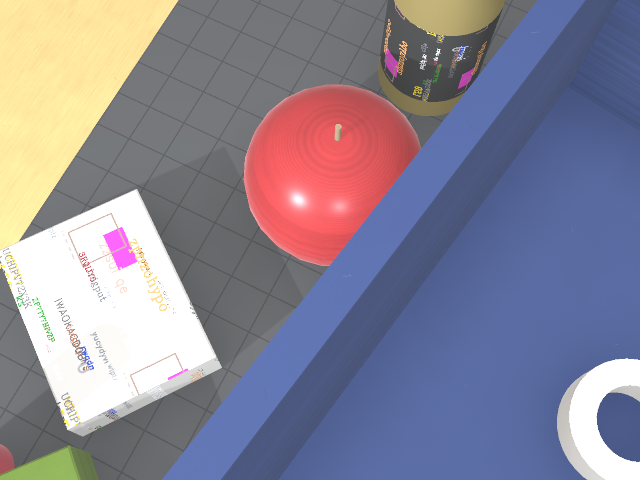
What distance is the spot at [58, 148] from the camera at? In centimetres, please.
113.5 cm.
What's the distance to the box at [107, 313] from the camera position? In centimetres, please.
36.2 cm.
Can you tell how far the spot at [507, 260] is from the camera? In centimetres, please.
39.7 cm.
What's the z-distance of the spot at [80, 382] from the camera? In centimetres, please.
35.2 cm.
